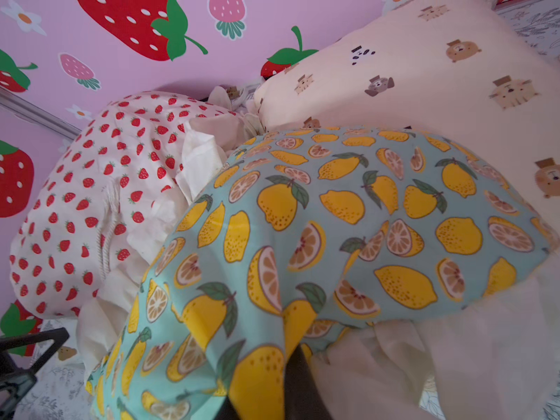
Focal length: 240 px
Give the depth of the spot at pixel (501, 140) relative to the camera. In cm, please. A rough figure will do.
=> 21 cm
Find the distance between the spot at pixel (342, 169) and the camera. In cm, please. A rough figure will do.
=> 16 cm
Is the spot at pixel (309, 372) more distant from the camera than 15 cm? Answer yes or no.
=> no
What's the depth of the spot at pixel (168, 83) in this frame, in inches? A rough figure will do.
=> 22 in
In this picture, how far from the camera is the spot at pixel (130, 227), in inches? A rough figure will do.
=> 14 in
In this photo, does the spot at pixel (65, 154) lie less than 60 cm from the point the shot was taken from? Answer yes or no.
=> yes
